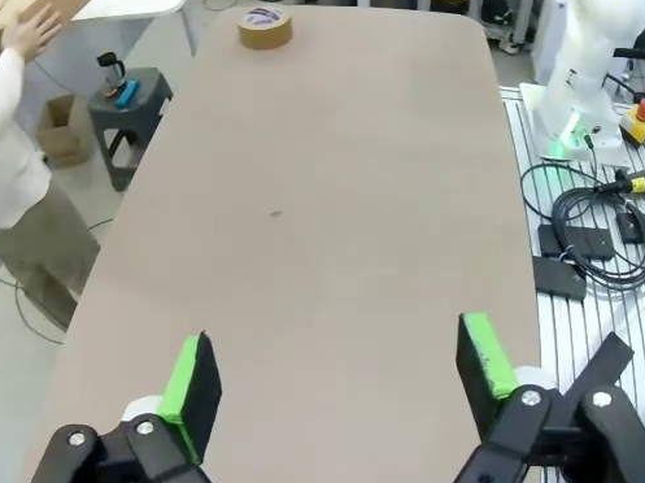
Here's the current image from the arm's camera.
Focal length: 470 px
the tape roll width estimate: 0.1 m
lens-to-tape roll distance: 0.9 m
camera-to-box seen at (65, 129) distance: 1.9 m
